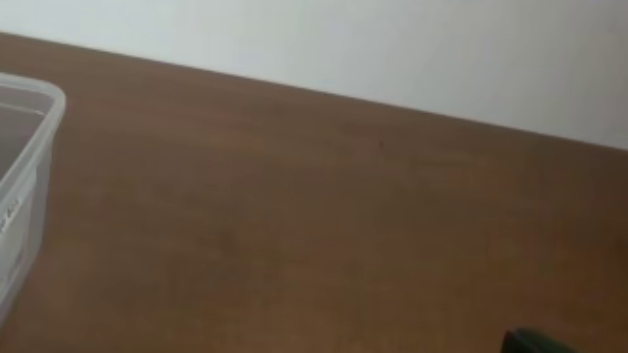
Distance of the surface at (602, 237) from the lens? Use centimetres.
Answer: 50.7cm
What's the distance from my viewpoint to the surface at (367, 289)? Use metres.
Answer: 0.389m
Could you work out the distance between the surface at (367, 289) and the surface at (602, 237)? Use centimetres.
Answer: 21.5cm
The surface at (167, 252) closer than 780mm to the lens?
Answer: Yes
